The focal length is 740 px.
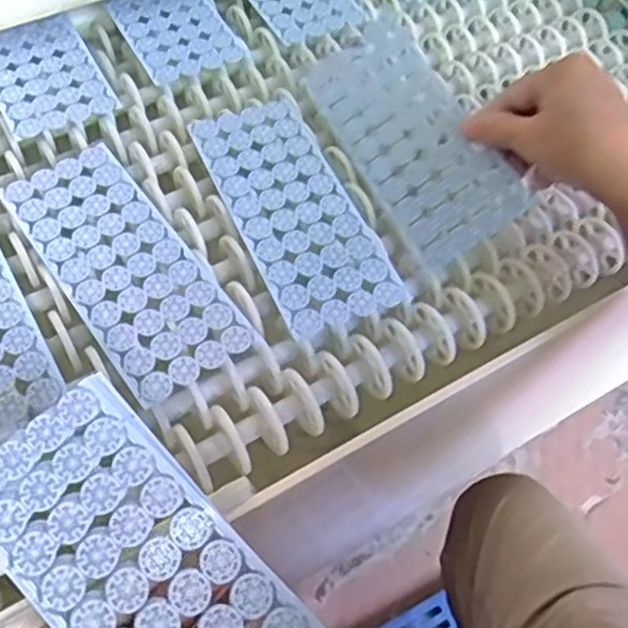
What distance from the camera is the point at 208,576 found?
1.052 ft

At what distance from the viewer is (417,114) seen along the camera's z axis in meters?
0.553

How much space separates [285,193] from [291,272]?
66 millimetres

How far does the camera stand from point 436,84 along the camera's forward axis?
1.923 ft

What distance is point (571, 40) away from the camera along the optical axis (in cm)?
63.4

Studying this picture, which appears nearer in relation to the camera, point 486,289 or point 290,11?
point 486,289

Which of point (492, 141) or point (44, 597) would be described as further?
point (492, 141)

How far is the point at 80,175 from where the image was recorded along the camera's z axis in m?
0.493

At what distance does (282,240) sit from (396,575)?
0.991 meters

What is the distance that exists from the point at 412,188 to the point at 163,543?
28.7 centimetres

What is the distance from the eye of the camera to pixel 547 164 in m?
0.442

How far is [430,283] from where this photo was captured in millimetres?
486

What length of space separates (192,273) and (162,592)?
0.201m

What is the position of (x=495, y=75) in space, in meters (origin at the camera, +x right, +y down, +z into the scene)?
(0.145, -0.192, 0.601)

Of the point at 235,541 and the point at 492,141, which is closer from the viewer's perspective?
the point at 235,541

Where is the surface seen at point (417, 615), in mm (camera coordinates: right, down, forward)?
(167, 491, 1244)

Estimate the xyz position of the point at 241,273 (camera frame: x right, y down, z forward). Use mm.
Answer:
(-47, -26, 482)

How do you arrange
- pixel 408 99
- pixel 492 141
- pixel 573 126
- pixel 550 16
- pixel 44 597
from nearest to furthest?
pixel 44 597
pixel 573 126
pixel 492 141
pixel 408 99
pixel 550 16

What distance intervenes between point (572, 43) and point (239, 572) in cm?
51.9

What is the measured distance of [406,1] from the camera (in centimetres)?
63.9

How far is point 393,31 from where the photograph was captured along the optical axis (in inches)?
24.26

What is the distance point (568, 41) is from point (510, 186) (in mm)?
238

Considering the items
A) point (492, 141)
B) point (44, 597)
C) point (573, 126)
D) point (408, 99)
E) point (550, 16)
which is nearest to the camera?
point (44, 597)
